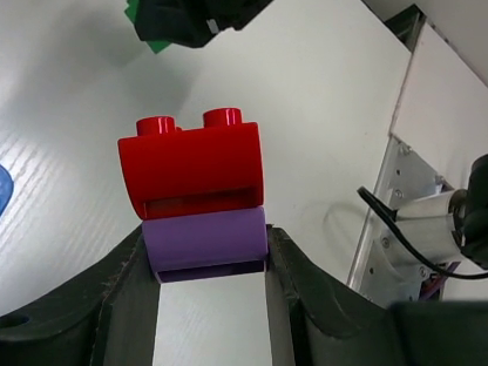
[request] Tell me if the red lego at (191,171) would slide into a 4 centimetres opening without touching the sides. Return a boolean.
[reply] True
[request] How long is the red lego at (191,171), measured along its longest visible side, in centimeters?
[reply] 3.7
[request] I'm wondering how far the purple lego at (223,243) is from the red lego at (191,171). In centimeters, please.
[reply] 2.3
